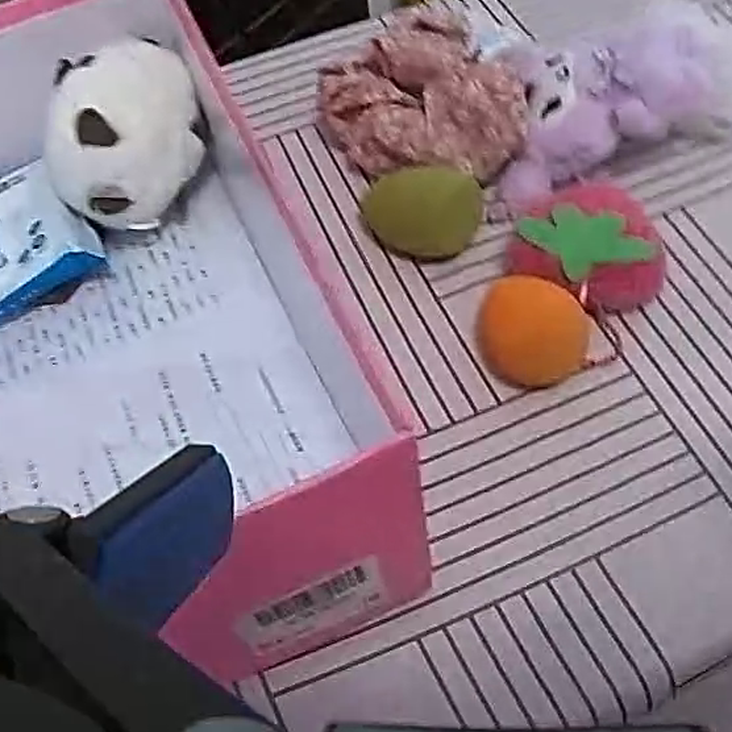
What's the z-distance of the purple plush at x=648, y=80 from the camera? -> Approximately 43.4 cm.
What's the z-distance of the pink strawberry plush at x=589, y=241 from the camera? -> Approximately 40.2 cm.
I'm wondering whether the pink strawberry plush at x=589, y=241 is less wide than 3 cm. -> No
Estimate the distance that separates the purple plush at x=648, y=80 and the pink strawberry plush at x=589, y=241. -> roughly 8.4 cm
